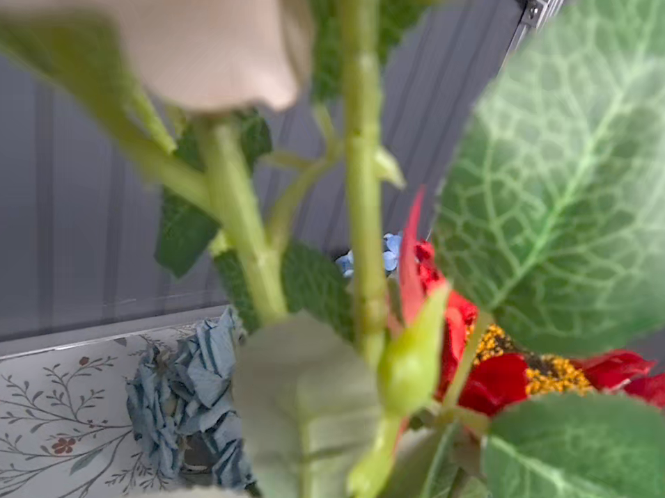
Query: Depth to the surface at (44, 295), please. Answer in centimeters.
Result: Its depth is about 48.9 cm.
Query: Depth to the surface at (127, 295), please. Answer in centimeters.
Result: Its depth is about 54.3 cm.
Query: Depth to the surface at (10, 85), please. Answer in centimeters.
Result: Its depth is about 39.6 cm.
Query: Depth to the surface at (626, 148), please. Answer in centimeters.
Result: Its depth is about 5.5 cm.
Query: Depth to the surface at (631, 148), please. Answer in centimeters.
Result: Its depth is about 5.5 cm.
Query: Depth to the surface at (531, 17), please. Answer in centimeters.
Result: Its depth is about 68.3 cm.
